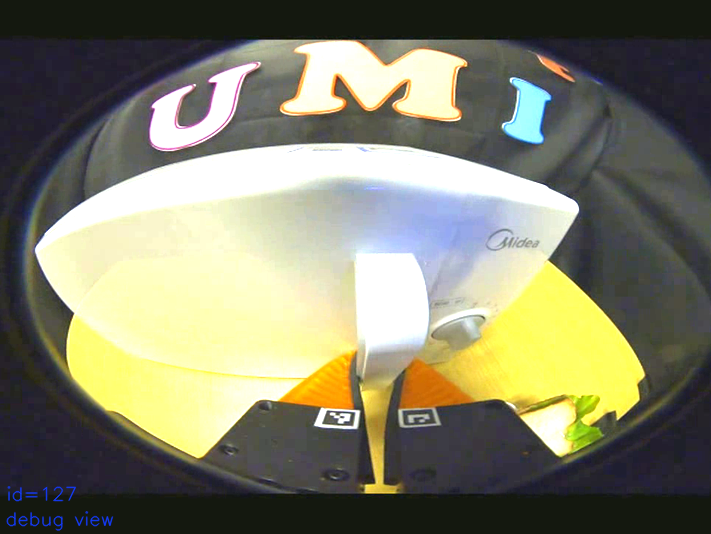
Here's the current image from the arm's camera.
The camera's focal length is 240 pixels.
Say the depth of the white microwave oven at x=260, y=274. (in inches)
Its depth is about 3.9in.
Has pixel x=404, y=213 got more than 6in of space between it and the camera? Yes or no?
No.
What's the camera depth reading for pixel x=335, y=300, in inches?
It's 4.5in away.
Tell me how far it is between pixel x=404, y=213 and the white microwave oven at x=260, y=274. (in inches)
About 2.6in.
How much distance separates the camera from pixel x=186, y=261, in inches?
Estimated at 3.6in.
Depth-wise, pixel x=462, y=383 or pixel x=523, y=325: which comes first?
It's pixel x=462, y=383.
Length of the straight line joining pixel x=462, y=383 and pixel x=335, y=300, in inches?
Around 8.5in.
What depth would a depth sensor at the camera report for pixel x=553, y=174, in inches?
Estimated at 15.7in.
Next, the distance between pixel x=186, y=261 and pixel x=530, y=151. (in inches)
Straight line: 24.8in.
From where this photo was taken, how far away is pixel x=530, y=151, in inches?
Somewhere near 14.6in.
